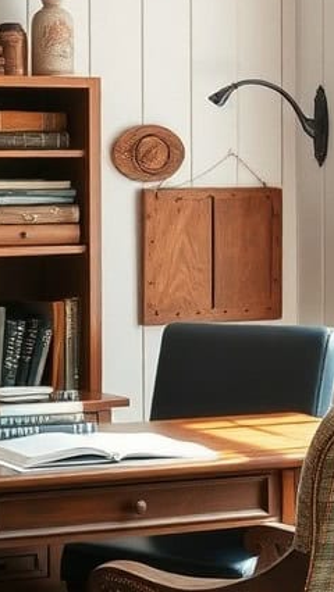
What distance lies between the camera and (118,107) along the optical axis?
17.0ft

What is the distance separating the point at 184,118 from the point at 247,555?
173 centimetres

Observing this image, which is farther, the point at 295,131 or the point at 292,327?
the point at 295,131

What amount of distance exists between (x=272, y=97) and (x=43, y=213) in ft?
3.33

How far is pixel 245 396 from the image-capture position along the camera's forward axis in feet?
14.5

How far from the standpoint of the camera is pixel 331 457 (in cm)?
289

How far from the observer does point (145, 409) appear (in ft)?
17.2

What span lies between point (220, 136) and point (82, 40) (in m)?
0.57

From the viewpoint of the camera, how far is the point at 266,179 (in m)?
5.43

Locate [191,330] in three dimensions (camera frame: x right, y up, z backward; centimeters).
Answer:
(7, -9, -456)

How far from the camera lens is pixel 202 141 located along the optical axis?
5314 mm

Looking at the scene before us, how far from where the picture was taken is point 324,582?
2.99 meters

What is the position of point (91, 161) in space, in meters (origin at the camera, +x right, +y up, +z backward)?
(-0.23, 0.40, -4.86)

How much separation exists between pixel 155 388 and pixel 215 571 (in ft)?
2.42

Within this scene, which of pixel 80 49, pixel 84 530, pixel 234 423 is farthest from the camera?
pixel 80 49

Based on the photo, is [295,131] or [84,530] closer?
[84,530]

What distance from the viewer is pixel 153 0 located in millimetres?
5225

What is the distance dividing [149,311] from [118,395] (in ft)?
0.96

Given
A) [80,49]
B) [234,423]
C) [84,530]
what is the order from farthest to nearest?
[80,49], [234,423], [84,530]

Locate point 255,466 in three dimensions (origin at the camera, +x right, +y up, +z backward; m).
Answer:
(0.20, -0.38, -3.67)

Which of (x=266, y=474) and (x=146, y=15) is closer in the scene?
(x=266, y=474)

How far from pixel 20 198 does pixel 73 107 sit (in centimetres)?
37

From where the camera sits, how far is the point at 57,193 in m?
4.87
